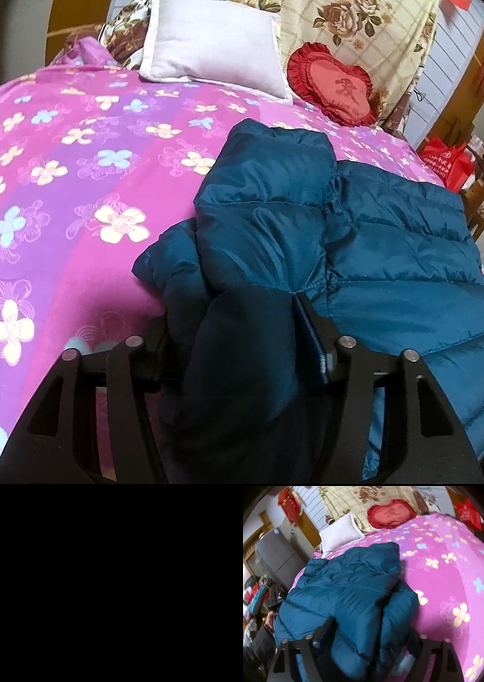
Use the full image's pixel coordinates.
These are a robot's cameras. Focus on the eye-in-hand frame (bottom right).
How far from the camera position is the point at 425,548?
0.683ft

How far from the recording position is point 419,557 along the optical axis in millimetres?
196

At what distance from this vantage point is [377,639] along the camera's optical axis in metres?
0.080

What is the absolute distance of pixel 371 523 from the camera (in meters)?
0.709

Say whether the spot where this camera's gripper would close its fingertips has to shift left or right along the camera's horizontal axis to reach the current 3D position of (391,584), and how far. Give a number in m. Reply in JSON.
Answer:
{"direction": "right", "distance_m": 0.034}

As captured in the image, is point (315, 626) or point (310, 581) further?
point (310, 581)

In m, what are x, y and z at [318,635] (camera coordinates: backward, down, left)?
(-0.071, 0.039, 0.042)

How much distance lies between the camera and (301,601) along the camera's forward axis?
0.491 ft

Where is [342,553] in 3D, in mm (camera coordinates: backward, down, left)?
(-545, -254, 143)

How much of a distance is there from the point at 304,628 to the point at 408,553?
0.953 ft

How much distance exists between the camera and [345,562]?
19.6 centimetres

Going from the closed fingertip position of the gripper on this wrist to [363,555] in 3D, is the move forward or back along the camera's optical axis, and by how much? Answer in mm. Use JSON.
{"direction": "forward", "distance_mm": 43}

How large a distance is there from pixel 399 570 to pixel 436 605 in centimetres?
8.7

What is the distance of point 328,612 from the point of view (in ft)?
0.378

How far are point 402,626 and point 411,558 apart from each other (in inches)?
7.56

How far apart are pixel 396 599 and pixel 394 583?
0.030m

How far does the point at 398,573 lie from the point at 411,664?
13.5 centimetres

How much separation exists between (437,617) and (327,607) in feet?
0.516

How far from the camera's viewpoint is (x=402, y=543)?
279 millimetres

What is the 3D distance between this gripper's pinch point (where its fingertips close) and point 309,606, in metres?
0.094

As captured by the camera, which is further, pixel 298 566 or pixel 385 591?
pixel 298 566

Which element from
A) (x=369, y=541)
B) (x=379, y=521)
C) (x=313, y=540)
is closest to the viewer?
(x=369, y=541)

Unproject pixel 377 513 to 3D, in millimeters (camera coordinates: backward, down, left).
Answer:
(-626, -739, -121)

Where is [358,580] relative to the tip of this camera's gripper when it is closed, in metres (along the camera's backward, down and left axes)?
(-0.011, -0.056, 0.010)

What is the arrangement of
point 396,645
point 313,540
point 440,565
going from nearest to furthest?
point 396,645
point 440,565
point 313,540

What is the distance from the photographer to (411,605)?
0.330 feet

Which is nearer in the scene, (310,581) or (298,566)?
(310,581)
